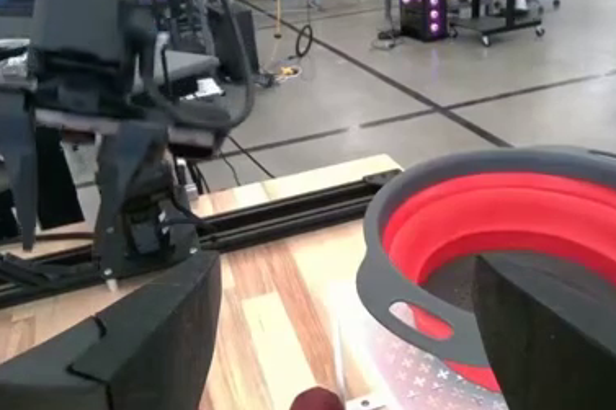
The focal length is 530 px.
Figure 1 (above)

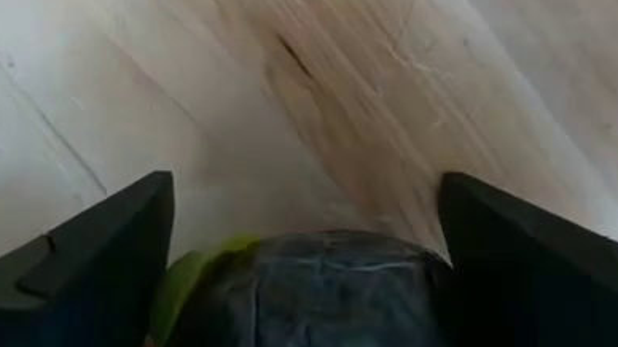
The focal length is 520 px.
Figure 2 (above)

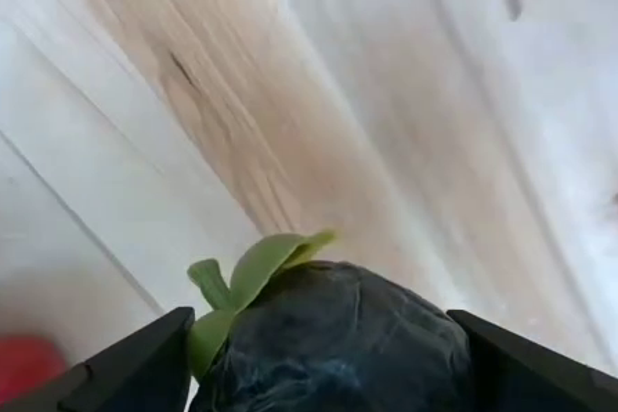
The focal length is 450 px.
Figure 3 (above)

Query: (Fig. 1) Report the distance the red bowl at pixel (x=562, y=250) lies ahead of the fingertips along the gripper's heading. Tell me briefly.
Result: Something like 9.5 inches.
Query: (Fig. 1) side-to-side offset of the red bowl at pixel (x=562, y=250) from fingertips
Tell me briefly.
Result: Estimate: 7.1 inches to the right.
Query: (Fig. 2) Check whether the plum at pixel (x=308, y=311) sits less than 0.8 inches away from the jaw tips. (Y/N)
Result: N.
